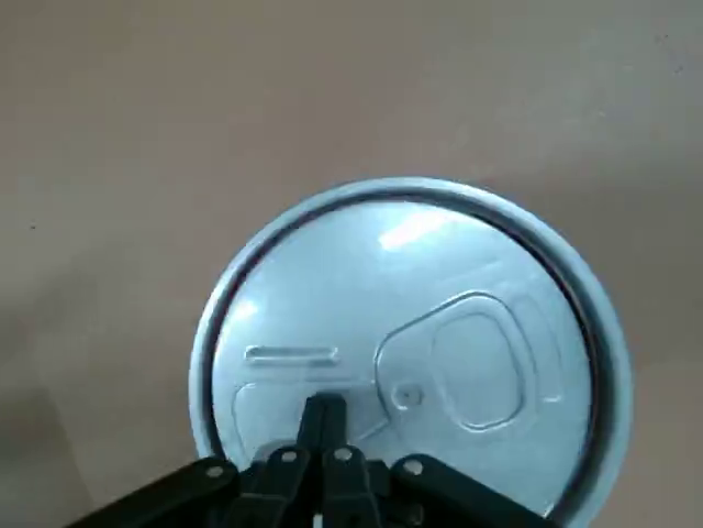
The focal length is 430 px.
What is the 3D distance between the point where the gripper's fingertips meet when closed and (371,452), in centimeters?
2.1

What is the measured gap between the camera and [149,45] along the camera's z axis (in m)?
0.374

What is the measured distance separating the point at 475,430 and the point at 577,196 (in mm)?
266

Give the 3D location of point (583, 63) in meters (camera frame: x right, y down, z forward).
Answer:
(0.188, -0.165, 0.344)

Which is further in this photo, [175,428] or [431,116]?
[175,428]

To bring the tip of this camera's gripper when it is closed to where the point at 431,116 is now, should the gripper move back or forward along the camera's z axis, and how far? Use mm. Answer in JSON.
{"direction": "forward", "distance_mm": 200}

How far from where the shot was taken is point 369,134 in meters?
0.360

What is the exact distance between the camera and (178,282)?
1.241ft

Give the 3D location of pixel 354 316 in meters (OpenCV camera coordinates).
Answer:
(0.000, 0.018, 0.156)

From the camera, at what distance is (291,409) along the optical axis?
0.161 m

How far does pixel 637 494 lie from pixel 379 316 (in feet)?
1.122

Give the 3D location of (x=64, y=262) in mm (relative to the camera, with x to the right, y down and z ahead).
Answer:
(-265, -3, 387)

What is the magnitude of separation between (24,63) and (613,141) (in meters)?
0.518

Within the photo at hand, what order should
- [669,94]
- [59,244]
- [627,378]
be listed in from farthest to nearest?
[59,244]
[669,94]
[627,378]

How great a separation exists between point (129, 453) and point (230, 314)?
1.030 ft

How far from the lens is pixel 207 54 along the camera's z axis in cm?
37.0

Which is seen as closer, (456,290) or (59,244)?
(456,290)

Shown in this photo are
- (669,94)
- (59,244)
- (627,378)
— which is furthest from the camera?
(59,244)

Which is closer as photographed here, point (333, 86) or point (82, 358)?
point (333, 86)

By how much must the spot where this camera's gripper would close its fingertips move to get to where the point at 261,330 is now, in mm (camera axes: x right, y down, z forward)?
(-26, -30, 6)

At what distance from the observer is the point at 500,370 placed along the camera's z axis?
152 millimetres

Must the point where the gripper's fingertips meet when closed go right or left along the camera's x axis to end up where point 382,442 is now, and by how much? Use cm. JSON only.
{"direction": "right", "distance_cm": 2.0}

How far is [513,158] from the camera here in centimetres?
35.0

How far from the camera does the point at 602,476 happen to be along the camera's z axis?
149 mm

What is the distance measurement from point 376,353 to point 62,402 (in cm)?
37.7

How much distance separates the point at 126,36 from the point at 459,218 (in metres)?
0.377

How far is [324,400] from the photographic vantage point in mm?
142
